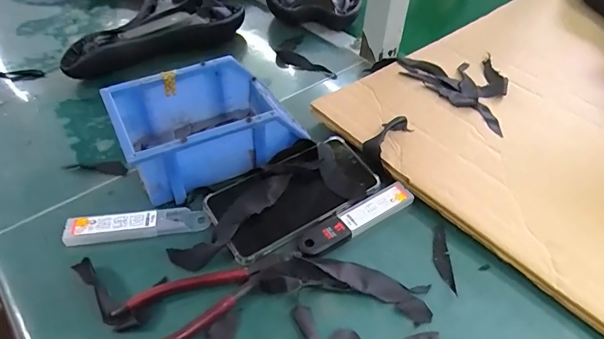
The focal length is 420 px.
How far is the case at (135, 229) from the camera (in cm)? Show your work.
Endpoints: (62, 234), (208, 219)
Physical span: about 13.8 cm
Span in the image = sqrt((208 - 62)^2 + (234 - 219)^2) = 147 px
Distance = focal length * physical span / span in the image = 420 * 13.8 / 147 = 39.4 cm
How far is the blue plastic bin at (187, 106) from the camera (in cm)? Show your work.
Endpoints: (124, 158), (267, 88)
Physical span: about 17.0 cm
Span in the image = sqrt((267 - 124)^2 + (158 - 88)^2) = 159 px
Distance = focal length * physical span / span in the image = 420 * 17.0 / 159 = 44.9 cm
